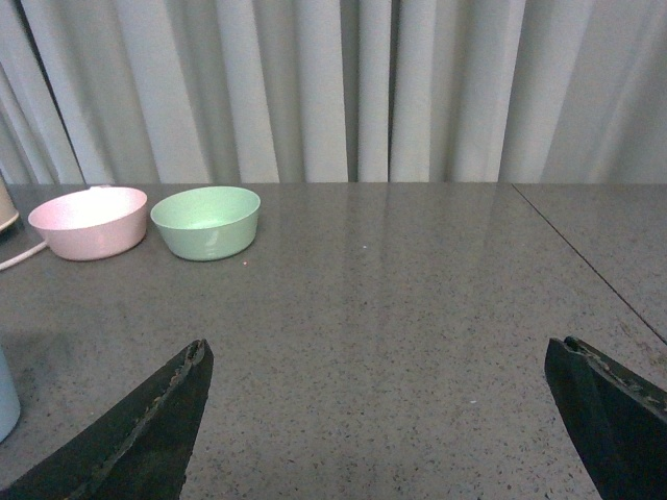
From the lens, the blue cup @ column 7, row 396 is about 26 cm away.
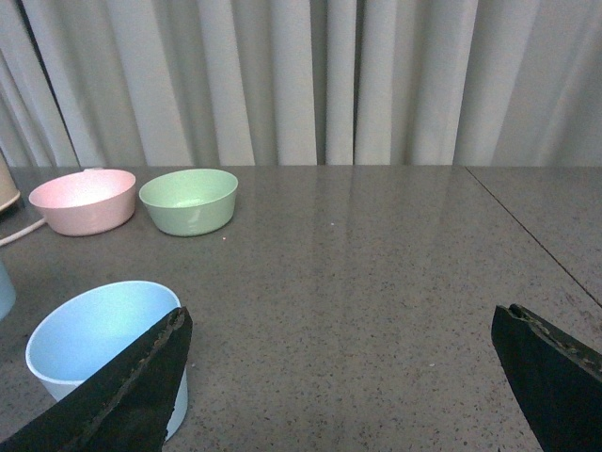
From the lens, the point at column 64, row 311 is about 22 cm away.
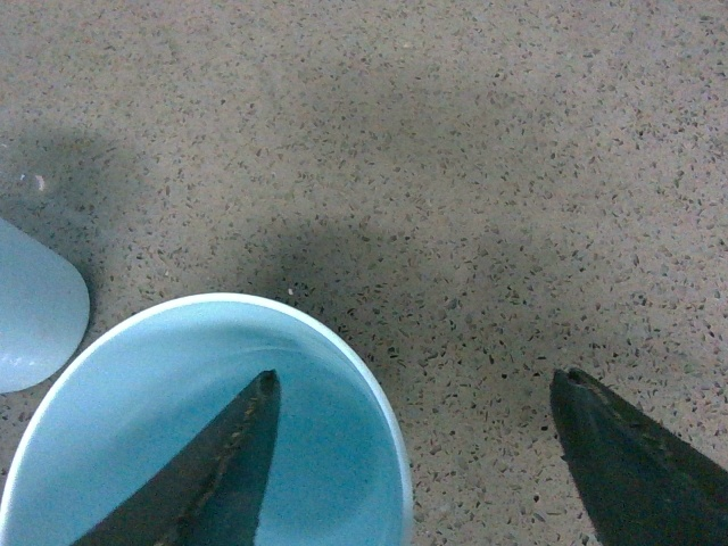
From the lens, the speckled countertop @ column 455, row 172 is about 19 cm away.
